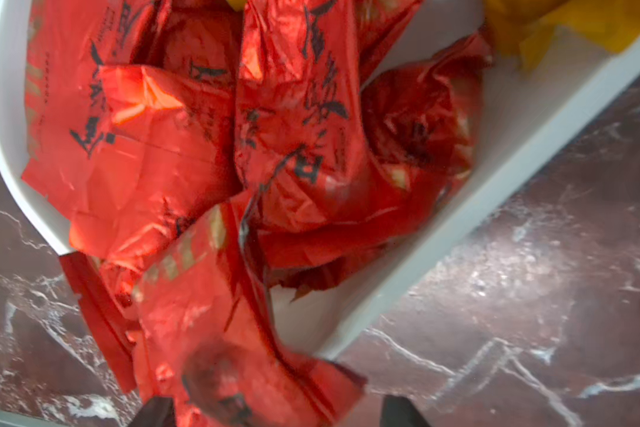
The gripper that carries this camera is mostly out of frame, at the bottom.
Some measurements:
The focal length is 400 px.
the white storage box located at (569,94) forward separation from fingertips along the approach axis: 0.8 inches
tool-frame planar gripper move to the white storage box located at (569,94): right by 2.4 inches, then up by 2.7 inches
